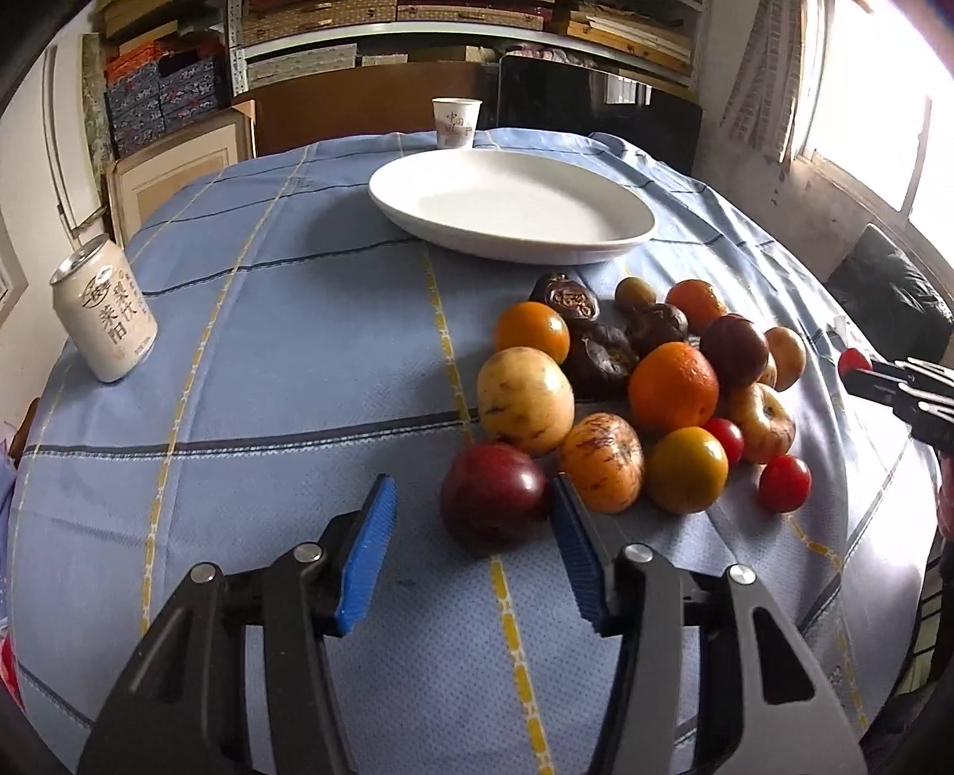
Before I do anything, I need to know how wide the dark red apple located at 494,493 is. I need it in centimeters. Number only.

3.5

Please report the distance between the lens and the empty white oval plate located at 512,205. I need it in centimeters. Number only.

32.1

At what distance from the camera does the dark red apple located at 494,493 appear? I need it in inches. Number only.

4.4

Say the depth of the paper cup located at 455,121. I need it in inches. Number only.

16.8

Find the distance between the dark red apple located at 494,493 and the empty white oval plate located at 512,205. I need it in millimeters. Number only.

300

